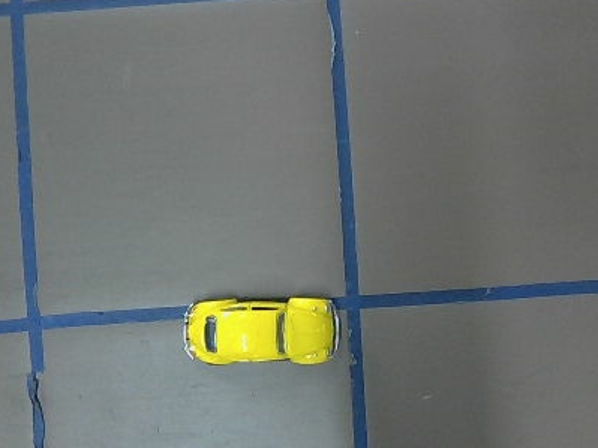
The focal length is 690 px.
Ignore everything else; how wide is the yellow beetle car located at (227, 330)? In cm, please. 4.2 cm.
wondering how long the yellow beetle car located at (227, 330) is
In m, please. 0.110 m.
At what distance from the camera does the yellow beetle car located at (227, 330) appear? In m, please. 0.481 m.
